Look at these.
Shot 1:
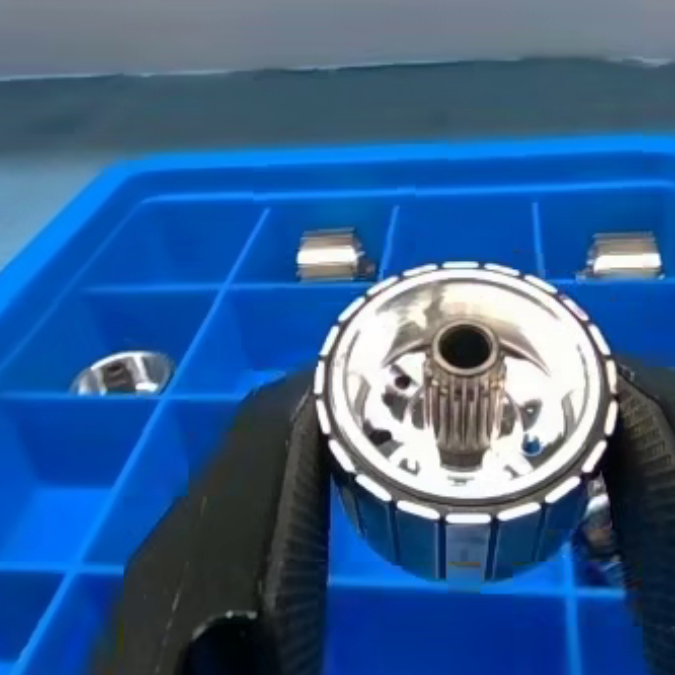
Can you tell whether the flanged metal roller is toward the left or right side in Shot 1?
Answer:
Right.
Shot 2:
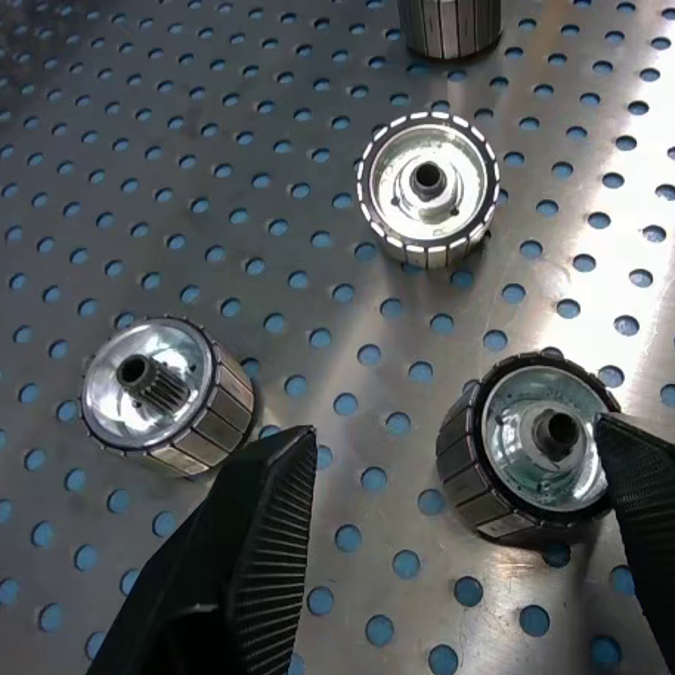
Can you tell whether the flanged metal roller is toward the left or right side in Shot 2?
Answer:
Left.
